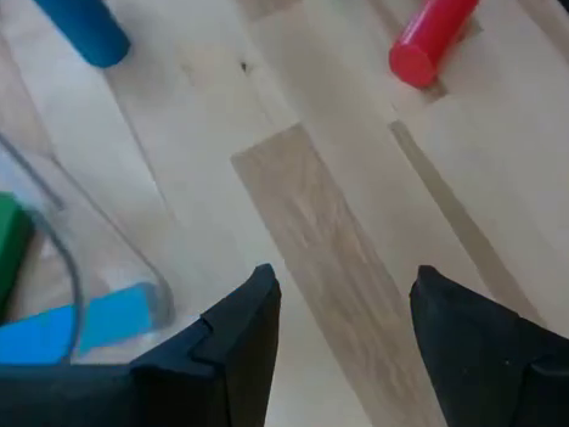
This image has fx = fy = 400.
Prompt: what is distance of the spot at 345,18 to the camera
Response: 24.4 centimetres.

Prompt: what is distance of the spot at 151,293 to the camera
Response: 21.0 centimetres.

Prompt: what is distance of the spot at 217,293 to the camera
Response: 21.1 centimetres.

Prompt: what is distance of the spot at 77,131 to the camera
Response: 23.6 centimetres.

Prompt: what is distance of the spot at 508,44 to the camera
Response: 23.4 centimetres.

Prompt: what is distance of the spot at 243,209 to the camera
Response: 22.0 centimetres.

Prompt: Range to the spot at 210,190?
Response: 22.4 centimetres.

Prompt: Please determine how far apart the spot at 345,18 and the spot at 151,293 are.
Response: 19.9 centimetres.

